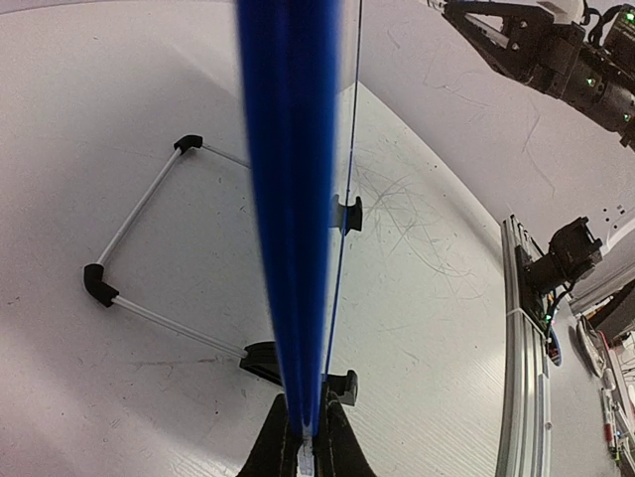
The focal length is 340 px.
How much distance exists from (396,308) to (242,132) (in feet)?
0.728

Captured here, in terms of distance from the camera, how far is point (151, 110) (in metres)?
0.263

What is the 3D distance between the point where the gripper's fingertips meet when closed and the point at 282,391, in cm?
10.7

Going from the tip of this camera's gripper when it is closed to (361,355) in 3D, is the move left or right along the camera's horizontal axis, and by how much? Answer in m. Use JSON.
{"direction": "right", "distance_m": 0.039}

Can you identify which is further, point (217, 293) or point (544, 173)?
point (544, 173)

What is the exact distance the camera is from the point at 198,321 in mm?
187

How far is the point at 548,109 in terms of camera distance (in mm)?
525

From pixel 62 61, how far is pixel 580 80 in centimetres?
47.0

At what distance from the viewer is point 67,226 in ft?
0.551

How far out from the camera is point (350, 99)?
54.7 cm

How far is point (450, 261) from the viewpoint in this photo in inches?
16.25

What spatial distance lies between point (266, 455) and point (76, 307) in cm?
14.3

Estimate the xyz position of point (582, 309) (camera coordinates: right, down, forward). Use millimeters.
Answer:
(690, 195, 644)

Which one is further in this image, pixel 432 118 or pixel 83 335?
pixel 432 118

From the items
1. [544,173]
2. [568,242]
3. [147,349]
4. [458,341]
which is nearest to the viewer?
[147,349]

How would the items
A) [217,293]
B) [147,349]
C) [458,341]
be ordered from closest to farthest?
1. [147,349]
2. [217,293]
3. [458,341]

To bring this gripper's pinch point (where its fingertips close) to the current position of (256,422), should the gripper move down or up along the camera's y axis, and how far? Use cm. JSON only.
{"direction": "down", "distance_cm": 5.6}

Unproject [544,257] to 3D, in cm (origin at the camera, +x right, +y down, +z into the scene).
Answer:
(41.5, 4.5, 49.7)

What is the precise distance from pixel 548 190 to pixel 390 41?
458 millimetres

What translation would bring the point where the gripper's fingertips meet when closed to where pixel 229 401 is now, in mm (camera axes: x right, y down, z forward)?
(-44, 42, 74)

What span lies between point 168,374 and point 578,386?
70.8cm

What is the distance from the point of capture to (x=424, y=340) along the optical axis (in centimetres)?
29.4

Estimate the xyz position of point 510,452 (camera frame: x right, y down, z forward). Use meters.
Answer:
(0.209, 0.228, 0.256)

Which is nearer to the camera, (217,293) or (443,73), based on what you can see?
(217,293)

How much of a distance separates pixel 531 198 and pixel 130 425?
770 millimetres

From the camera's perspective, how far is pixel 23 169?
16.4cm

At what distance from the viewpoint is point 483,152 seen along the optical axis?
0.625 metres
